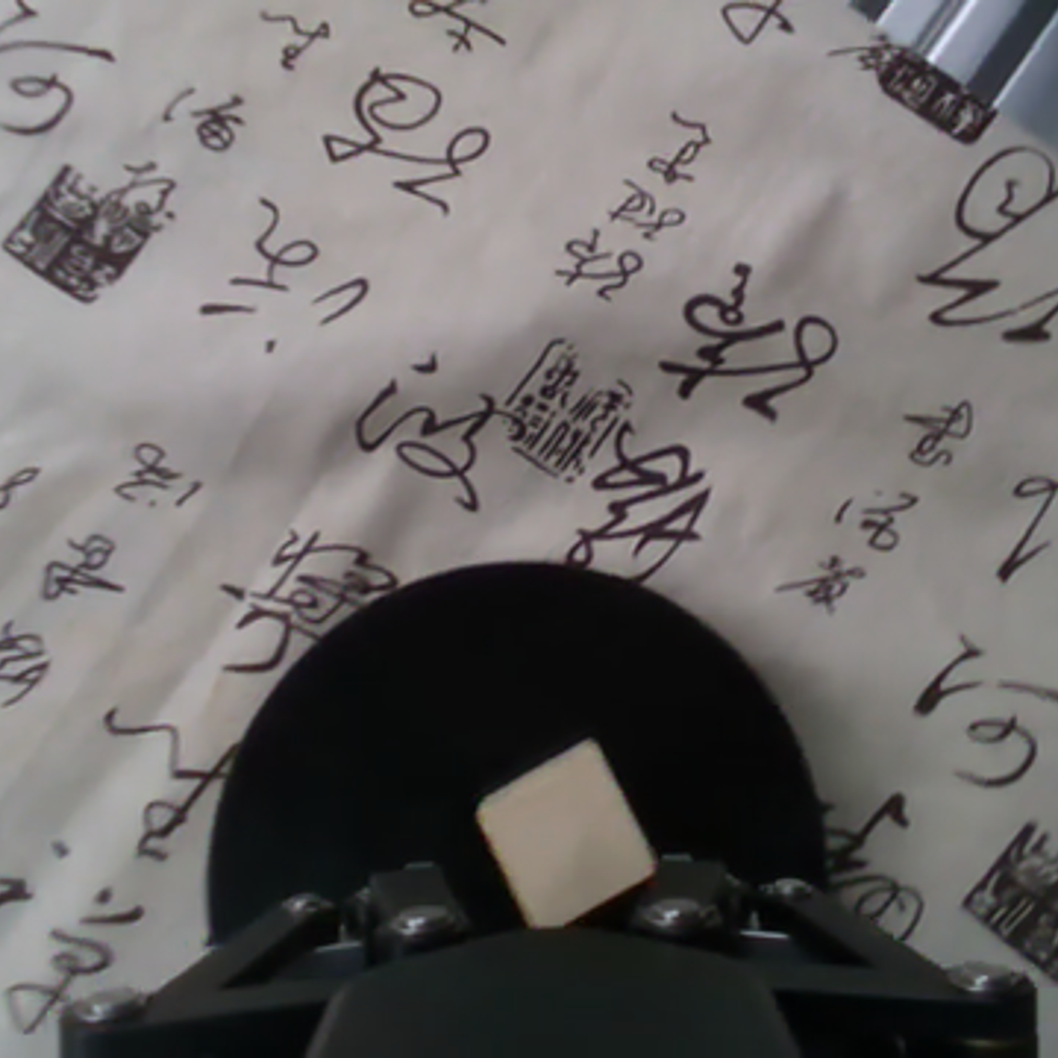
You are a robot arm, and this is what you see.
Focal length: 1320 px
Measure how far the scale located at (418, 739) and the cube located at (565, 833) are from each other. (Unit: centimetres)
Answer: I get 4.9 centimetres.
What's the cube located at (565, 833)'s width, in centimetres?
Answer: Something like 3.1 centimetres.
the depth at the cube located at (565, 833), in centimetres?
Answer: I'd say 29.0 centimetres.
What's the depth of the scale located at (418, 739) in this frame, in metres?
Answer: Maybe 0.320 metres.
